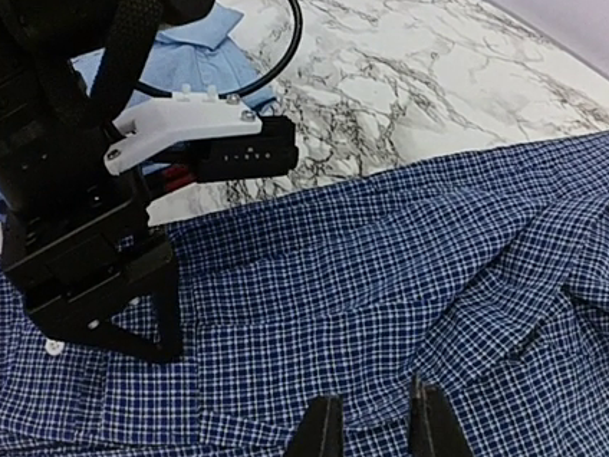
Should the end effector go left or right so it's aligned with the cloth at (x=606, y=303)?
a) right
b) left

a

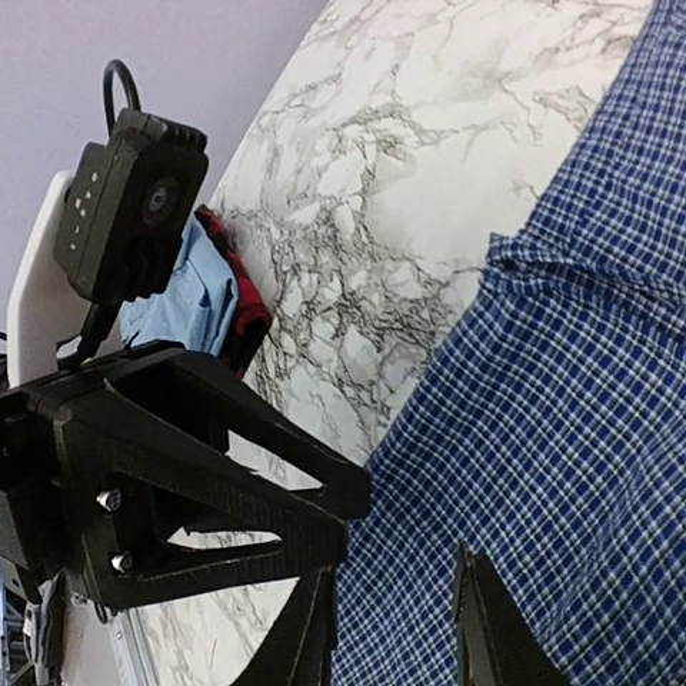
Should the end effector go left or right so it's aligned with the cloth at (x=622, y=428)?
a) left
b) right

b

